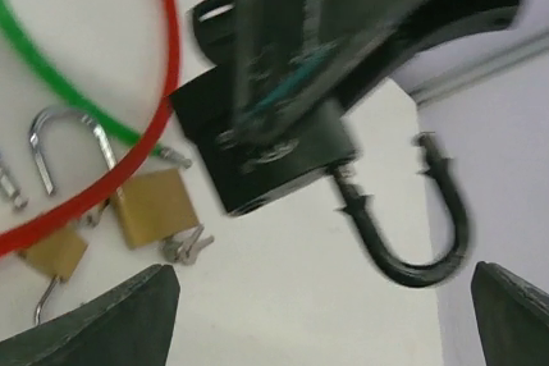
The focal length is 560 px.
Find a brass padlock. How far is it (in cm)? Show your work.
Position in the image: (150, 202)
Endpoints: (140, 175), (165, 238)
Apparent size = √((165 − 140)² + (238 − 175)²) = 68 px
Real size ≈ 5.0 cm
Distance from the camera = focal length × real size ÷ apparent size = 560 × 5.0 ÷ 68 = 41.2 cm
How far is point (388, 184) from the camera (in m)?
0.779
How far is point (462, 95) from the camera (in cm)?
93.4
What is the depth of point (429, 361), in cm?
72.9
